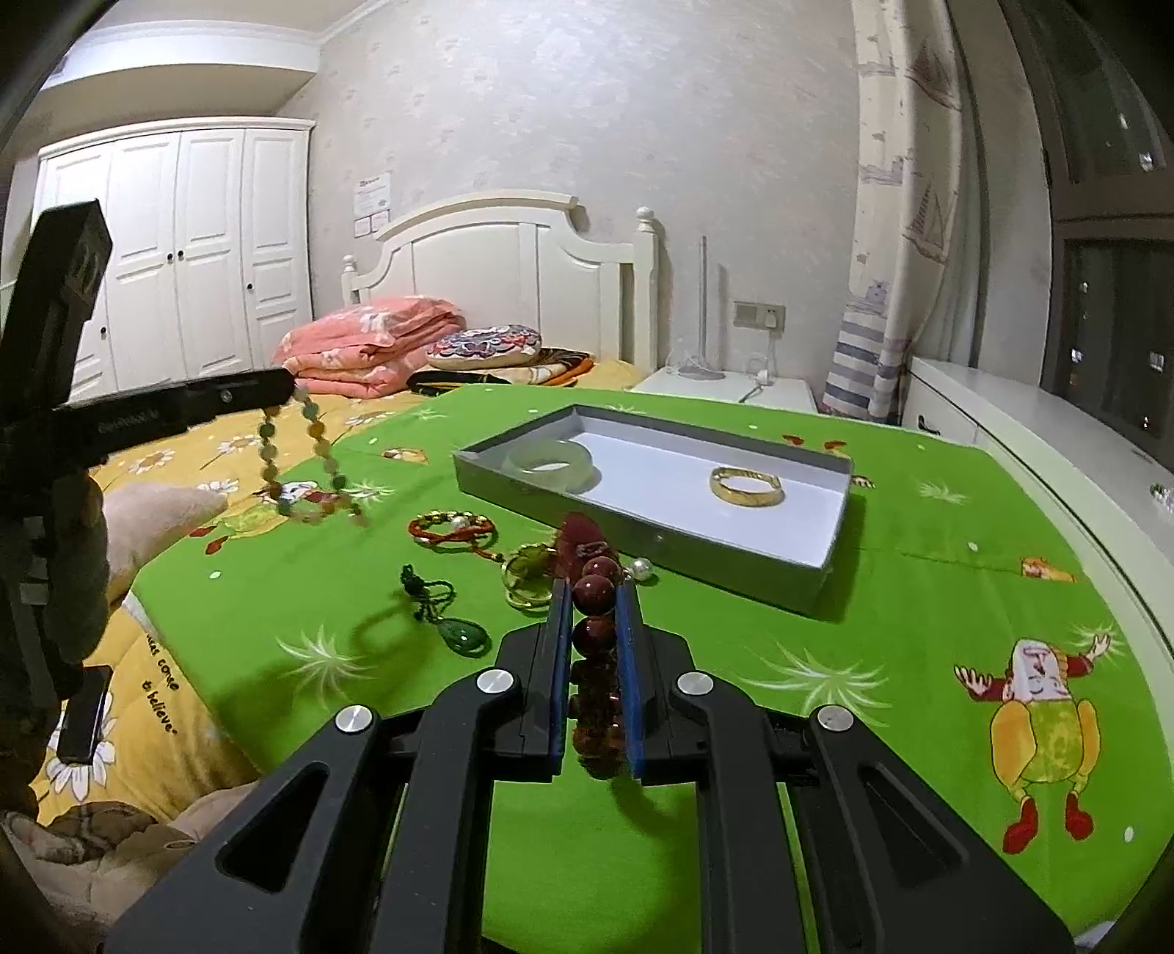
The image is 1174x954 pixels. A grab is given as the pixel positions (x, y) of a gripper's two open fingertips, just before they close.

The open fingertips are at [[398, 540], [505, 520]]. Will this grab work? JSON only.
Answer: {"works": false, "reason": "slips"}

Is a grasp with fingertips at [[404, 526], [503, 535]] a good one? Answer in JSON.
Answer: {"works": true}

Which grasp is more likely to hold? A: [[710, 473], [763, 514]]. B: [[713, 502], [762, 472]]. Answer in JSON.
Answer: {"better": "A", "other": "blocked"}

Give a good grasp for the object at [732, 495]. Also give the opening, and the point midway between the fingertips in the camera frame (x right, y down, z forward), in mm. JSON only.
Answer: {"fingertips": [[697, 483], [792, 496]], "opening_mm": 81, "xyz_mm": [128, 4, 361]}

